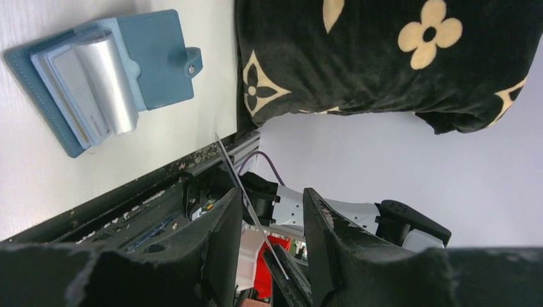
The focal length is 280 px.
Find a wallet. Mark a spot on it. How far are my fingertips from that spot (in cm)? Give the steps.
Where the fingertips would meet: at (272, 189), depth ≈ 14.9 cm
Wallet: at (112, 70), depth ≈ 25.1 cm
Forward = object depth - fingertip depth = 25.1 - 14.9 = 10.2 cm
Right of the fingertips ≈ -14.7 cm
Down from the fingertips ≈ -9.6 cm
Total distance = √(forward² + right² + down²) = √(10.2² + (-14.7)² + (-9.6)²) = 20.3 cm
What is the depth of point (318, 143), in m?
0.820
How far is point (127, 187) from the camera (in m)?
0.352
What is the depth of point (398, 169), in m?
0.775
